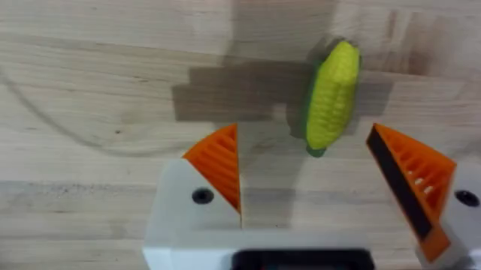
How wide is the yellow toy corn cob where the fingers would close on it, in centimeters?

3.2

What's the physical length of the yellow toy corn cob, in centimeters?

9.3

